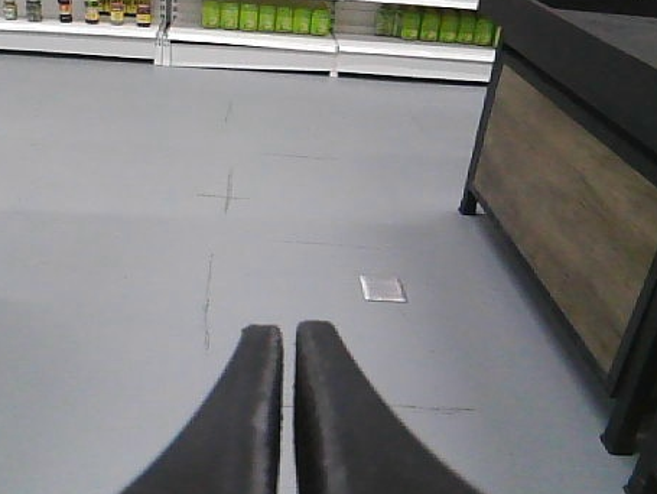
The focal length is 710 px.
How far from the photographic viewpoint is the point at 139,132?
2.804 m

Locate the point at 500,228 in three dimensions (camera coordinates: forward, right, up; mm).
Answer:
(2135, 499, 55)

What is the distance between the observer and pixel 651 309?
1.364 m

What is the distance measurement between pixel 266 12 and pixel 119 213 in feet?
6.549

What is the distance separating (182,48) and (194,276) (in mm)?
2108

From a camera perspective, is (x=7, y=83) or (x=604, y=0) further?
(x=7, y=83)

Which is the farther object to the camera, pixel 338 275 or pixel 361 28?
pixel 361 28

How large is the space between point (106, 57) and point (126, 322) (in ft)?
7.957

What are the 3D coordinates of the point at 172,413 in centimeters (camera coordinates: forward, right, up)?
(146.8, -31.8, -33.9)

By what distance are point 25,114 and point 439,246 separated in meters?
1.787

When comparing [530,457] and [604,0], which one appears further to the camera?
[604,0]

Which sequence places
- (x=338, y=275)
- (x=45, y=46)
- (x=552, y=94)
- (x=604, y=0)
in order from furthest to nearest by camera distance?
1. (x=45, y=46)
2. (x=604, y=0)
3. (x=338, y=275)
4. (x=552, y=94)

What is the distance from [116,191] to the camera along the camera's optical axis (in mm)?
2320

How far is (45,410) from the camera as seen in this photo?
4.695ft

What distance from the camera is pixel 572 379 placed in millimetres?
1712

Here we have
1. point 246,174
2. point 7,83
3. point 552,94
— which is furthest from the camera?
point 7,83

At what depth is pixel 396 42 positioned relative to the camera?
3907 mm

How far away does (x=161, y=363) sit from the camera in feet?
5.238

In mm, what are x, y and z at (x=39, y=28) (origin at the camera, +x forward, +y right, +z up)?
(3519, -1473, 1116)

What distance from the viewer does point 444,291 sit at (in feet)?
6.546

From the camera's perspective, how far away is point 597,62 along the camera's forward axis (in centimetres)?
149.0

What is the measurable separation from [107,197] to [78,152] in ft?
1.308

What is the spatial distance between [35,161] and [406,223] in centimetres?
131.4
